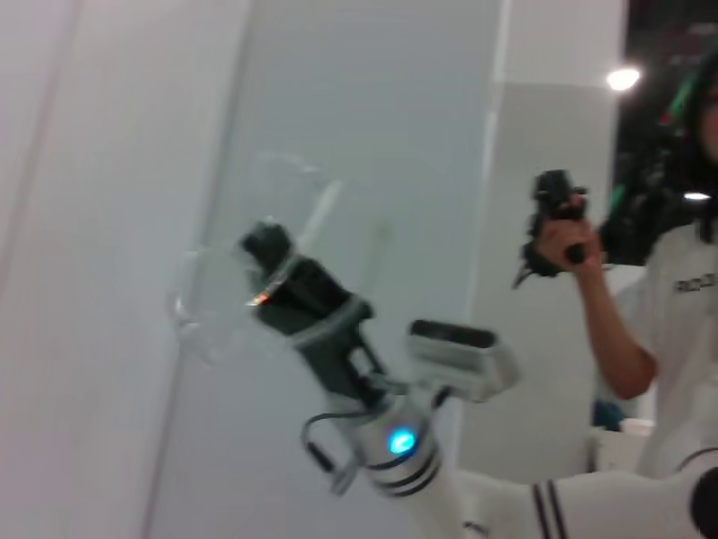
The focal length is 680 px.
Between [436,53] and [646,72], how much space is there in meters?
5.449

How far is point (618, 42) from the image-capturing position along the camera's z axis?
6.997 ft

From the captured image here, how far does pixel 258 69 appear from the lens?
3.404ft

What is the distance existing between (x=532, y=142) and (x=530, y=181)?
0.126m

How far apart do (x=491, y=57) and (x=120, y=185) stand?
21.56 inches

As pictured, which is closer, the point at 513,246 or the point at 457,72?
the point at 457,72

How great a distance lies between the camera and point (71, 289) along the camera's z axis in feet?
2.300

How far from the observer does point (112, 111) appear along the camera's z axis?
2.442ft

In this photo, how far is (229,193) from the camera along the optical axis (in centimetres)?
100.7

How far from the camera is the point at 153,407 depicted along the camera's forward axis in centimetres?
90.5

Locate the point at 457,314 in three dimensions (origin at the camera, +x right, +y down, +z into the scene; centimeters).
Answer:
(14.2, 5.6, 91.9)

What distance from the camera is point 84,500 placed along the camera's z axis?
76.7 centimetres

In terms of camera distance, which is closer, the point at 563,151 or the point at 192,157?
the point at 192,157

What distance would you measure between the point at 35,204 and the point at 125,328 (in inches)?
8.67

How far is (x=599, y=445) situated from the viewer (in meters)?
1.866

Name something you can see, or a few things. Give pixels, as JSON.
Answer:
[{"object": "clear glasses", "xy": [200, 320]}]

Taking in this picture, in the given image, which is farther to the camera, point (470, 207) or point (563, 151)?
point (563, 151)

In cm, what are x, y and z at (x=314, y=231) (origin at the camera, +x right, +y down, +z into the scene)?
(-5.3, -5.9, 97.1)
